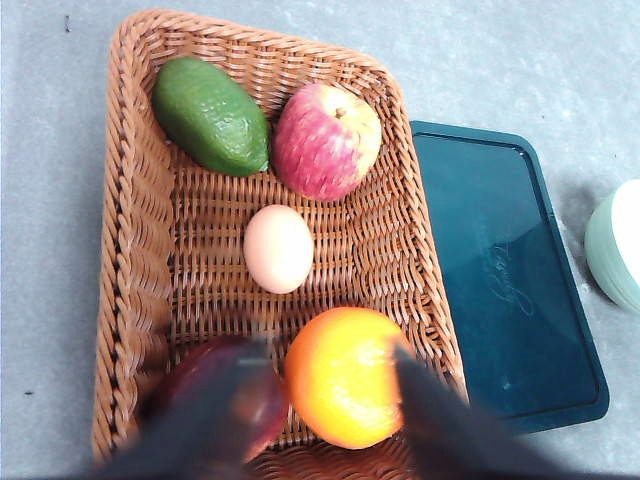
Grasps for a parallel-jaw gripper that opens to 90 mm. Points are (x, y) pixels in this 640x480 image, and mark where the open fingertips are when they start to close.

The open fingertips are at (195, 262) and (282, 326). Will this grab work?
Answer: No

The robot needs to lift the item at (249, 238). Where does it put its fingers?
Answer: [[222, 250], [316, 262]]

